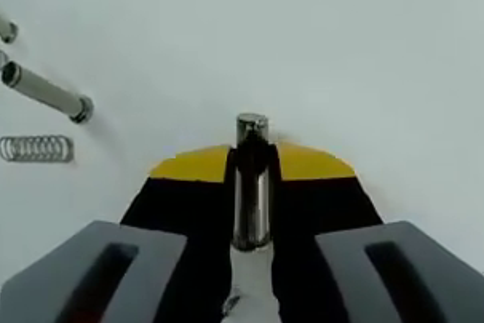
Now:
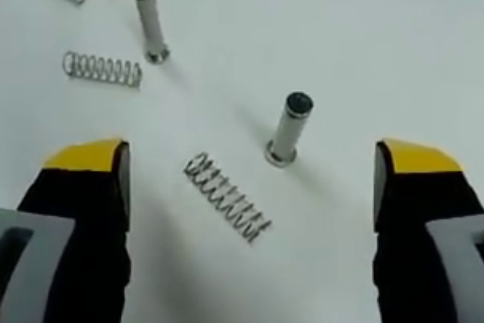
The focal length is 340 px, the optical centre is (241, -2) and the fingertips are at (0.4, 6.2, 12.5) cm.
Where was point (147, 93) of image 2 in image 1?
[81, 161]
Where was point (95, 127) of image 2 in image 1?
[48, 213]
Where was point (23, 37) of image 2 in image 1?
out of view
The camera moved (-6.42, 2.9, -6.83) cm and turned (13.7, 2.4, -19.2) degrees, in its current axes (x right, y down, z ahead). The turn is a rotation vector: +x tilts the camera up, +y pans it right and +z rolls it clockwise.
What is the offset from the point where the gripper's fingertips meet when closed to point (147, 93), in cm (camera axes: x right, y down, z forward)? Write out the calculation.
In image 1: (81, 161)
Lens distortion: too large to triangulate
Estimated depth ≈ 19.3 cm
Right of the camera ≈ -5.6 cm
Down from the camera ≈ 5.7 cm
From the fingertips = (right, down, depth) − fingertips = (-5.6, 5.7, 19.3) − (0.4, 6.2, 12.5) = (-6.0, -0.5, 6.8) cm
Is that point where the fingertips would close? no
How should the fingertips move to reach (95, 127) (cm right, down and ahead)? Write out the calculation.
In image 1: (48, 213)
Lens distortion: too large to triangulate
Estimated depth ≈ 17.2 cm
Right of the camera ≈ -8.4 cm
Down from the camera ≈ 7.4 cm
From the fingertips = (right, down, depth) − fingertips = (-8.4, 7.4, 17.2) − (0.4, 6.2, 12.5) = (-8.8, 1.2, 4.7) cm
Is that point where the fingertips would close? no
